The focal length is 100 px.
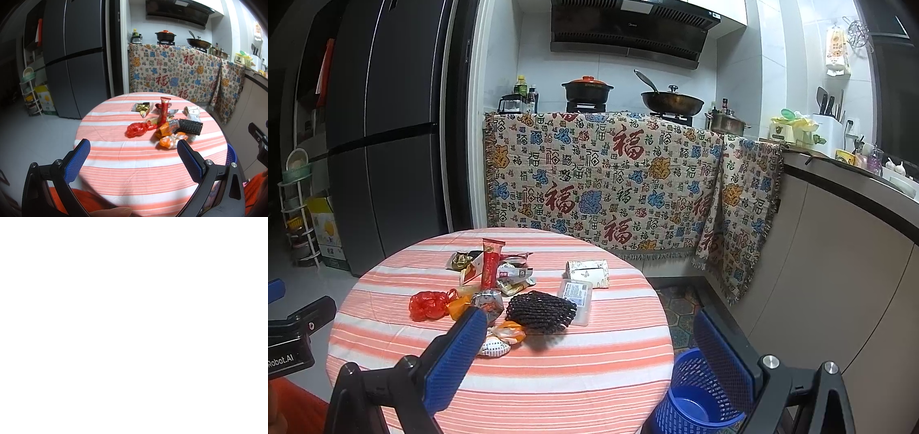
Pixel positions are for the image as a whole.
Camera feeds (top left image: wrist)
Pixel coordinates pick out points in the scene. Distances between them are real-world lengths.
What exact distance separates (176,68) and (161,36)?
442mm

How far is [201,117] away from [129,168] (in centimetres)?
45.2

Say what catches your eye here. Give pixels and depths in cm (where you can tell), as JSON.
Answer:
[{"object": "small rack", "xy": [32, 93]}, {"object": "black foam net", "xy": [190, 127]}, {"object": "tall red wrapper", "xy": [164, 110], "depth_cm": 36.3}, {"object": "dark fridge", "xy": [75, 58], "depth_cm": 71.4}, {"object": "crumpled red bag", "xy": [136, 129], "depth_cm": 34.2}, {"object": "striped cloth", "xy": [134, 167], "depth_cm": 25.3}]

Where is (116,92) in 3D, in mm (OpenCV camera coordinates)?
(-143, -158, 911)

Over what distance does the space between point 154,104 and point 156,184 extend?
0.41 m

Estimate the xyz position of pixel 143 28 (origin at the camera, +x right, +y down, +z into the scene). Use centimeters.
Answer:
(14.9, -109.7, 105.3)

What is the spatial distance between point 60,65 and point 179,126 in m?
1.07

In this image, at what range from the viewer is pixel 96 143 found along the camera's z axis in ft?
1.04

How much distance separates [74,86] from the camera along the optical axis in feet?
2.82

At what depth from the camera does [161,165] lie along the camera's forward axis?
0.26m

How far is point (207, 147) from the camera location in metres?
0.30

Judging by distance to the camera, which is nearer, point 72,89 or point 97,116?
point 97,116

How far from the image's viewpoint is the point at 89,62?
0.74 m

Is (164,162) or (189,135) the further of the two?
(189,135)

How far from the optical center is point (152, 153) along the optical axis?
0.969 ft

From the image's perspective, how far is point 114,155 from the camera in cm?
28.4

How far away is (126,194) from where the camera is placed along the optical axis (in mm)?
185

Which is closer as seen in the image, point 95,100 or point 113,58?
point 113,58
